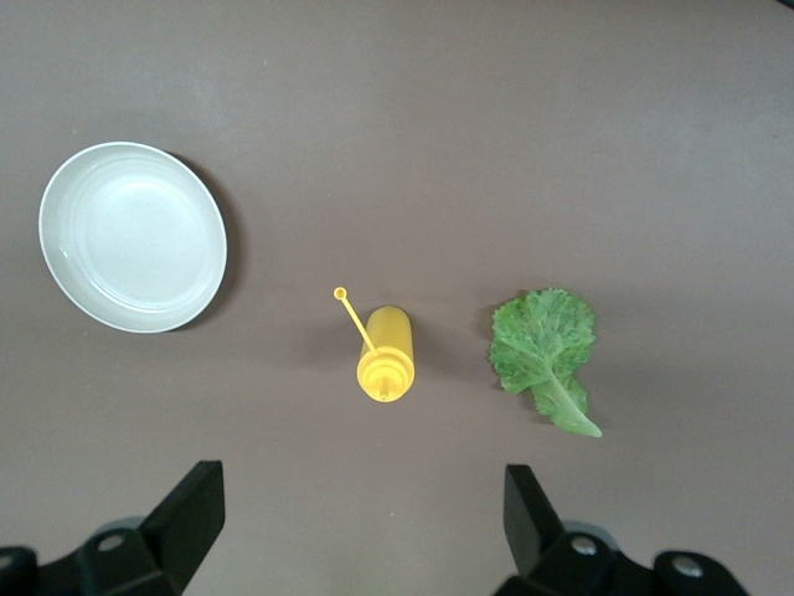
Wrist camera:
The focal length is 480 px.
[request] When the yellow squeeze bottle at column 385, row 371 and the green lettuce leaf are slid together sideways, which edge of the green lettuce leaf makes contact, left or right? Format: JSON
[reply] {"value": "left"}
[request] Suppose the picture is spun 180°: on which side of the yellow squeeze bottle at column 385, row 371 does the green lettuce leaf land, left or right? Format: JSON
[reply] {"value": "left"}
